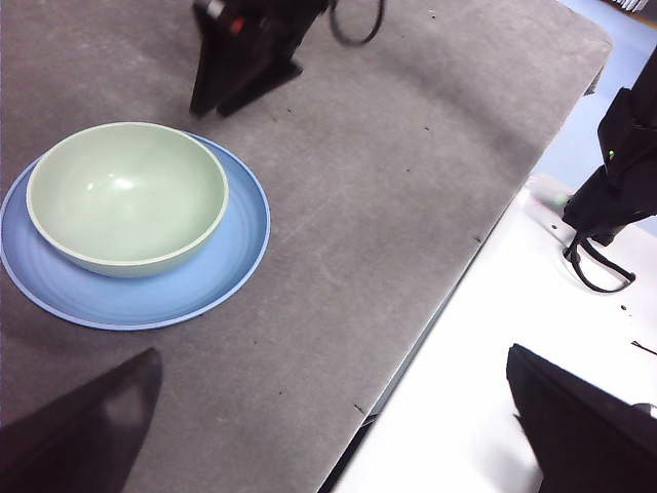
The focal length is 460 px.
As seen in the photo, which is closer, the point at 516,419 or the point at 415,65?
the point at 516,419

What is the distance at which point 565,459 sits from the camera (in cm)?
9.5

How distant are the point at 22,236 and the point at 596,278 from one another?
0.527 metres

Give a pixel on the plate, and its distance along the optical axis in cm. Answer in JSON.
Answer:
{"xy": [132, 298], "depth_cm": 35.9}

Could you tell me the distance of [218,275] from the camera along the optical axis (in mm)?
383

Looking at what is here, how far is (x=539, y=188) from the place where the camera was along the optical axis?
0.541 metres

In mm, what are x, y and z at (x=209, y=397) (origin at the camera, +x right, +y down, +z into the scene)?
(-90, 107, 331)

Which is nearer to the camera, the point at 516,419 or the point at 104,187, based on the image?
the point at 516,419

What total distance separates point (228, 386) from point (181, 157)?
19.9 cm

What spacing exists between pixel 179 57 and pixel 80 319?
33.1 cm

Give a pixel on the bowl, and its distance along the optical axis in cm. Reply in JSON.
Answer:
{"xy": [126, 194], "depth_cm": 41.2}

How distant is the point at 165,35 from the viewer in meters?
0.546

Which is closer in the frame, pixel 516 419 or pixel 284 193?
pixel 516 419

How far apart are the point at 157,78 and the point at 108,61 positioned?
0.054 meters

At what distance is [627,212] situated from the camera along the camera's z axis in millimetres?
448

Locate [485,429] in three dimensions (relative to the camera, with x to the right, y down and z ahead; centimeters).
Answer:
(11.6, 14.2, 36.4)

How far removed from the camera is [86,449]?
91 mm

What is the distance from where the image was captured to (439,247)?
1.504 feet

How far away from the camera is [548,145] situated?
596 mm
